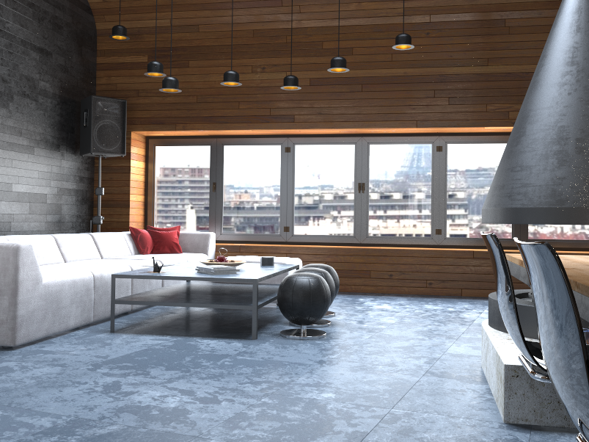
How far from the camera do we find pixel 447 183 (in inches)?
315

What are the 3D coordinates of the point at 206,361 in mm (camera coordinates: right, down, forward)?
(-526, 839, 3912)

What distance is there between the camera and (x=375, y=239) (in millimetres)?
8176

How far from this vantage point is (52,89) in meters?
7.44

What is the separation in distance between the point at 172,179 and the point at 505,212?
591 cm

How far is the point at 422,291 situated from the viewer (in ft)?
25.0

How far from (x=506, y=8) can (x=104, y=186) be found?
537cm

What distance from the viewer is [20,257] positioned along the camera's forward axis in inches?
164

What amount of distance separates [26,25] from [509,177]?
18.3ft

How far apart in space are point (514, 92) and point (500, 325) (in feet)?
14.8

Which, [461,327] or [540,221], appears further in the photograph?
[461,327]

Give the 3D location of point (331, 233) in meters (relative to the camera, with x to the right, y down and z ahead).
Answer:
(0.48, 0.15, 8.30)

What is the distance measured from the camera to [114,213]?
838cm

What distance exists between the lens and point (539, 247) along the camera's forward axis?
1145 millimetres

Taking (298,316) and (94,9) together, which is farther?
(94,9)

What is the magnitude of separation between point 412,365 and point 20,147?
4.96 meters

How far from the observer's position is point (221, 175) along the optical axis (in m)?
8.58

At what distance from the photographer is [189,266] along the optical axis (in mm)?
5706

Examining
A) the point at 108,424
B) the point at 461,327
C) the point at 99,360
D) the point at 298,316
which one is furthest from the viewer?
the point at 461,327

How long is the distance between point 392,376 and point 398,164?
4858 mm

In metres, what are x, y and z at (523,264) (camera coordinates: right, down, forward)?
(0.81, 0.15, 2.29)

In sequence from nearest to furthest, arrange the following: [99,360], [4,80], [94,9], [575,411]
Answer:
[575,411], [99,360], [4,80], [94,9]

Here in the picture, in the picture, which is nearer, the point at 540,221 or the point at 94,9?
the point at 540,221
